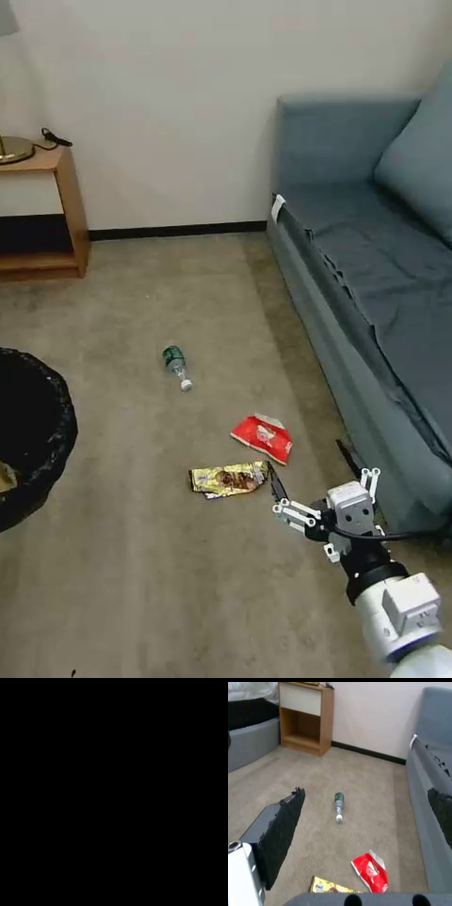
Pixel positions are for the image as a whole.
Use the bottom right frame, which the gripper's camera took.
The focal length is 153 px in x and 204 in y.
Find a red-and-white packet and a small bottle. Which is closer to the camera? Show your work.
Red-and-white packet: at (370, 870), depth ≈ 58.5 cm
Small bottle: at (339, 806), depth ≈ 83.5 cm
Depths: 58.5 < 83.5
Closer: red-and-white packet
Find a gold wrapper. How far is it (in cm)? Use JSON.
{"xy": [329, 887], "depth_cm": 53.3}
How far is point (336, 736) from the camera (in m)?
1.65
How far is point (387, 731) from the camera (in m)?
1.54
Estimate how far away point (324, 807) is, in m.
0.88
